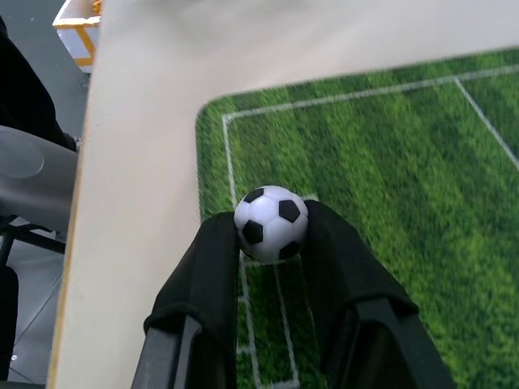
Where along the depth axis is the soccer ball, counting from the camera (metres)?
I'd say 0.082 metres.
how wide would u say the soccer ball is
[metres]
Close to 0.019 metres.
